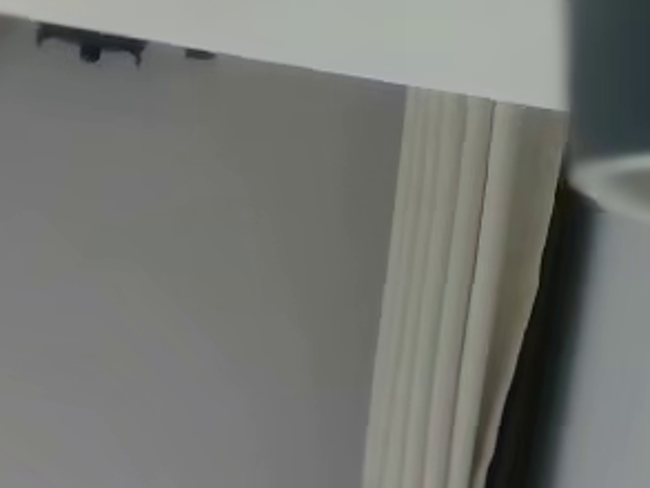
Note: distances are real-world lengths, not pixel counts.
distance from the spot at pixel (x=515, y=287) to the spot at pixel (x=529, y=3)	0.80 meters
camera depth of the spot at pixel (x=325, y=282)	1.59 meters
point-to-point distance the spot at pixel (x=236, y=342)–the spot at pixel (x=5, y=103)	0.38 meters
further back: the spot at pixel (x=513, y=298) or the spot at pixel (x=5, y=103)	the spot at pixel (x=5, y=103)
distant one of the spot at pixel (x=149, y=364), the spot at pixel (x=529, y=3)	the spot at pixel (x=149, y=364)
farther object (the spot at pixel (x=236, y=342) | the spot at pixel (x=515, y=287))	the spot at pixel (x=236, y=342)
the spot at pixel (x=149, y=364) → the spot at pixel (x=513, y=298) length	0.50 meters
